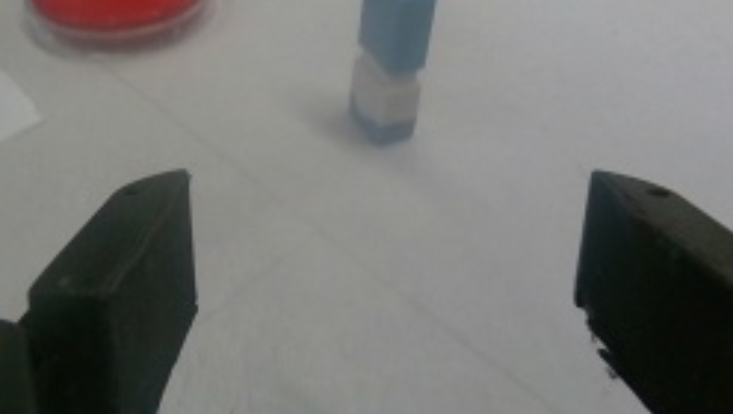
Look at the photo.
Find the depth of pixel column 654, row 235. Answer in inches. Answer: Around 3 inches.
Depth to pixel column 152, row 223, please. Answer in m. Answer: Around 0.08 metres.
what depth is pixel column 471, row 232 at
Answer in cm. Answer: Around 21 centimetres.
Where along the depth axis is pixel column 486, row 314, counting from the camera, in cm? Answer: Around 19 centimetres.
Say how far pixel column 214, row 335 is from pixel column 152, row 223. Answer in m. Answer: Around 0.10 metres.
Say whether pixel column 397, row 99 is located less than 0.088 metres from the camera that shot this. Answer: No.
